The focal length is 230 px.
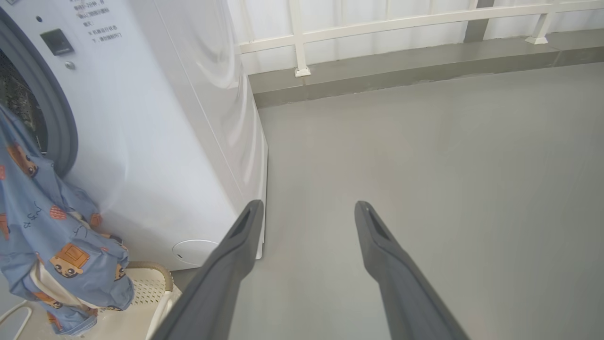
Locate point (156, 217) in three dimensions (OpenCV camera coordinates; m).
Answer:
(-0.235, 0.046, 0.375)

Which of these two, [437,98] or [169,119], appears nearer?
[169,119]

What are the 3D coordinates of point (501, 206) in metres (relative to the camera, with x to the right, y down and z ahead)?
(0.474, 0.040, 0.537)

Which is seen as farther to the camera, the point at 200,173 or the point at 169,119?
the point at 200,173

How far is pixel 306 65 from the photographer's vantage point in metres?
1.188

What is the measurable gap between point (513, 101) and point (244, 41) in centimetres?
110.8

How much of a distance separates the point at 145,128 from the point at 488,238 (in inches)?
25.48

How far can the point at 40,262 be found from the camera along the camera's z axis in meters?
0.325

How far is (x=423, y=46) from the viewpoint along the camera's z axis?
1.155 metres

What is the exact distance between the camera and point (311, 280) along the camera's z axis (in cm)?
48.0

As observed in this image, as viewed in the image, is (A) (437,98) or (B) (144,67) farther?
(A) (437,98)

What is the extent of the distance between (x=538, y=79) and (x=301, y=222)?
3.829ft

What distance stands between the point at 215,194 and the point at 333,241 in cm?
29.7

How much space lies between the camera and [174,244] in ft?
1.426

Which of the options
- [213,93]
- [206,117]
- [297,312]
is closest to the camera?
[206,117]

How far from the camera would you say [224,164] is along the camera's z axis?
0.360 meters

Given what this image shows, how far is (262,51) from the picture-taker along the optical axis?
111.1 cm

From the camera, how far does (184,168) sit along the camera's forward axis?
310 mm

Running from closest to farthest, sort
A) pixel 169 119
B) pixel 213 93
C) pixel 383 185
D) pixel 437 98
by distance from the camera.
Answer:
pixel 169 119 < pixel 213 93 < pixel 383 185 < pixel 437 98

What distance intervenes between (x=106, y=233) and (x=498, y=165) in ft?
3.030

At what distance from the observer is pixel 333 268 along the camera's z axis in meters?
0.491

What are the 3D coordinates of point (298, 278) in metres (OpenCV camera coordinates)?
(-0.006, 0.188, 0.487)

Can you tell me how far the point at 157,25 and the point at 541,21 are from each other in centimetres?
152.0
